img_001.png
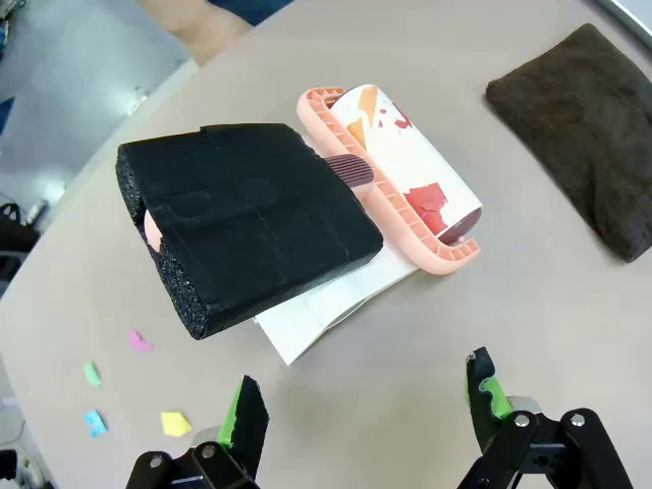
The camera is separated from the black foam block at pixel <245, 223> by 12.9 cm.
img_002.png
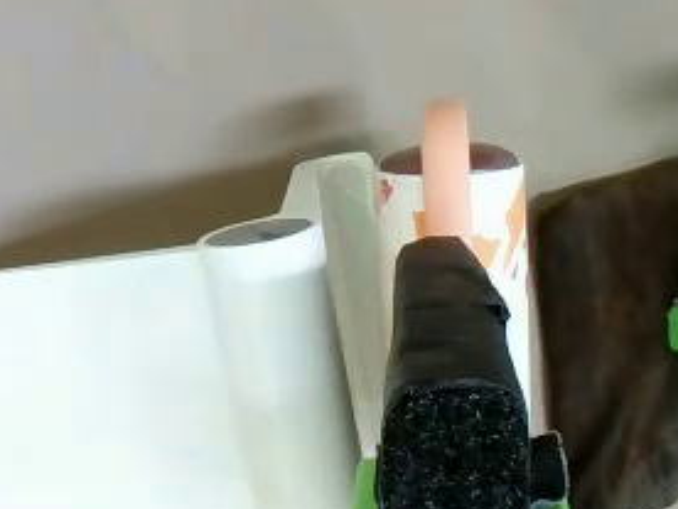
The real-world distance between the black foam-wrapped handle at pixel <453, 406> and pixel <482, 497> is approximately 1.2 cm.
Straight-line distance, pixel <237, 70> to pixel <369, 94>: 5.1 cm.
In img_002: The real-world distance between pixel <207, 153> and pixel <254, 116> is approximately 1.9 cm.
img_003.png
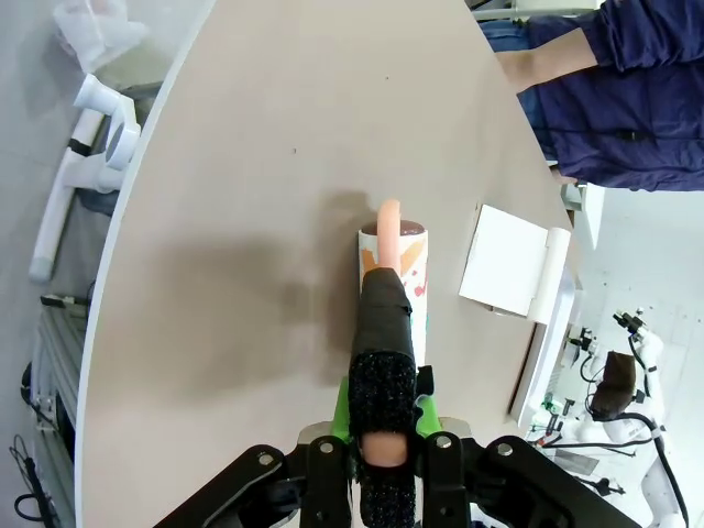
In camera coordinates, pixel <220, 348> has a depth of 20.0 cm.
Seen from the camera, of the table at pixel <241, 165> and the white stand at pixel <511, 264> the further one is the white stand.
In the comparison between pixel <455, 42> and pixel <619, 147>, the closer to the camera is pixel <455, 42>.
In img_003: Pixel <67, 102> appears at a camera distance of 73.0 cm.
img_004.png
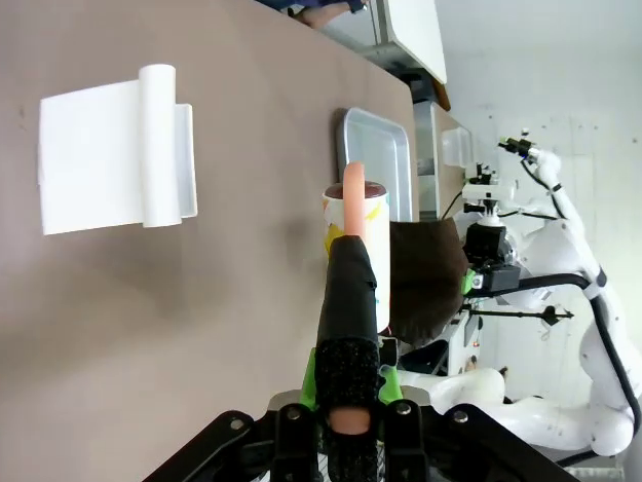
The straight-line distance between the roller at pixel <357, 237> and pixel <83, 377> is 24.6 cm.
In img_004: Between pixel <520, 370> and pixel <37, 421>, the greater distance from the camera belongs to pixel <520, 370>.
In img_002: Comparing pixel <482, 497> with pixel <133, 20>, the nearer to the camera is pixel <482, 497>.
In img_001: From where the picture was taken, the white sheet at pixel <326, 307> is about 18.4 cm away.
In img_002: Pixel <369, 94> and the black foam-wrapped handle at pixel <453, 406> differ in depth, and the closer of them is the black foam-wrapped handle at pixel <453, 406>.
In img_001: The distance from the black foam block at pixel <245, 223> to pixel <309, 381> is 14.7 cm.
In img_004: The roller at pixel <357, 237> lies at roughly 17.7 cm from the camera.
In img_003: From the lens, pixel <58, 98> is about 71.2 cm away.
